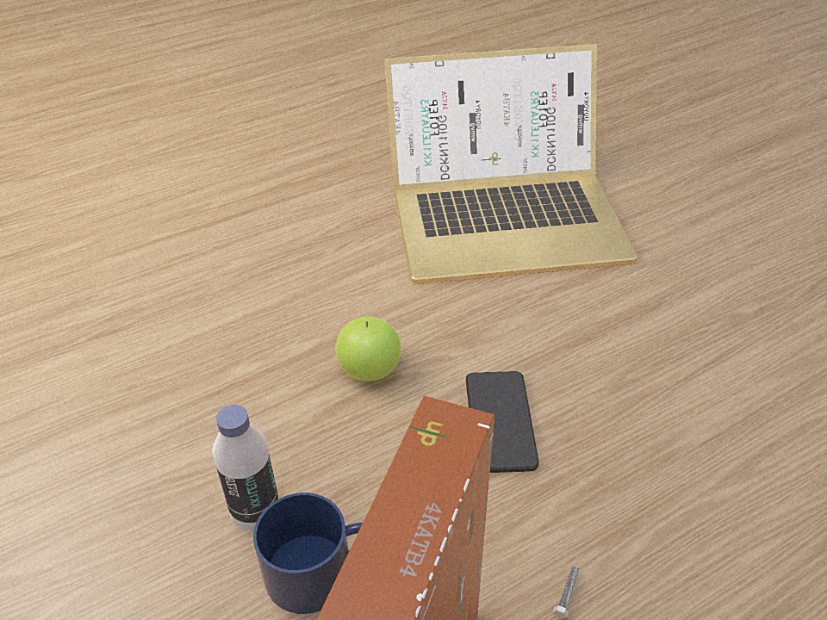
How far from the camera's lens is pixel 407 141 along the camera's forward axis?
128.4cm

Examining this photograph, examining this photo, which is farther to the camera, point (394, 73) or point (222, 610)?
point (394, 73)

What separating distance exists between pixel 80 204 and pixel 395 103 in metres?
0.530

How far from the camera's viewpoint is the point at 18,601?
2.664 feet

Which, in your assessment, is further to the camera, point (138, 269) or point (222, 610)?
point (138, 269)

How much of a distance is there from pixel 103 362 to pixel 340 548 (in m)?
0.462

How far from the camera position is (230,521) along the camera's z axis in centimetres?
87.7

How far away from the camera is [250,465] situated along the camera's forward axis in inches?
31.39

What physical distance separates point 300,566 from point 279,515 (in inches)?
2.39

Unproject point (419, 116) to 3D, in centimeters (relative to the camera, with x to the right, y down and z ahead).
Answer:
(0.9, -30.1, 127.4)

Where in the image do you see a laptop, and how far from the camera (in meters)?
(500,164), 1.312 meters

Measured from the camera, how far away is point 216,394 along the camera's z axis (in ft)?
3.312

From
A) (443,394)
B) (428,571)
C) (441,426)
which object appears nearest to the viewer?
(428,571)

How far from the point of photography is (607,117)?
1492mm

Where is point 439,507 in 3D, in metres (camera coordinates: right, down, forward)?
(0.017, 0.129, 0.534)

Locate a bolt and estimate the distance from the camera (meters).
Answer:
(566, 594), 0.800 meters

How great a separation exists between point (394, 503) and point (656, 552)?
422 mm

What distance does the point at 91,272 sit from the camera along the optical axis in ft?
3.890

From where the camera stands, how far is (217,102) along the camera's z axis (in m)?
1.550
